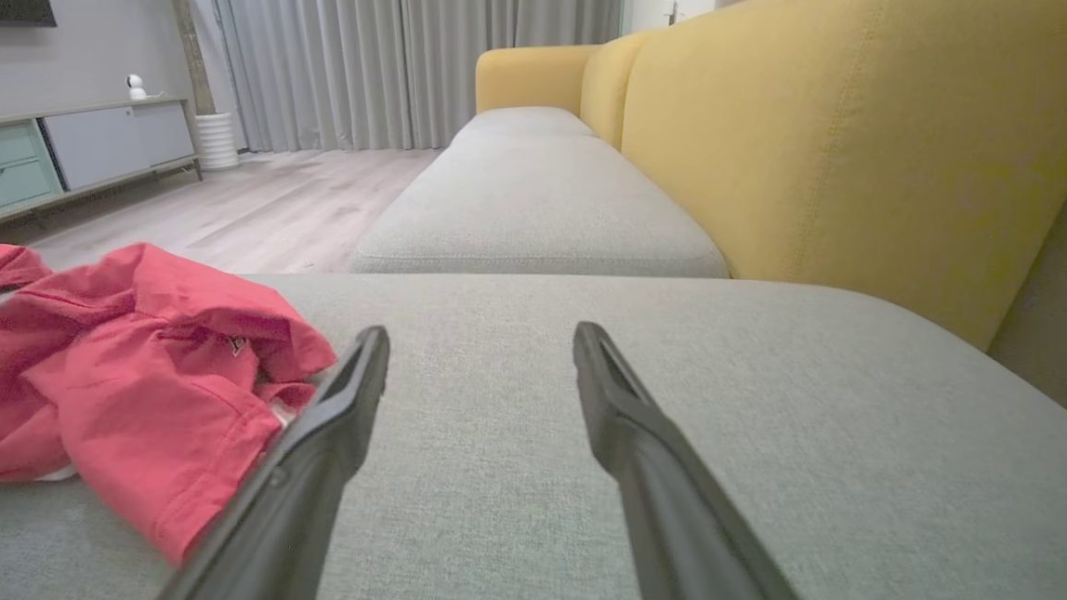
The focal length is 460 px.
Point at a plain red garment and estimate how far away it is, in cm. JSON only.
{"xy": [108, 384], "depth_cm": 21.9}
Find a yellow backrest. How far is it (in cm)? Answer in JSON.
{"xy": [848, 119], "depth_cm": 47.5}
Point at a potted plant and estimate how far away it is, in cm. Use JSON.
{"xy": [216, 136], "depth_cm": 307.2}
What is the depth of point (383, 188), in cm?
249.9
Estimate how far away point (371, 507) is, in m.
0.217
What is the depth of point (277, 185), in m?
2.690
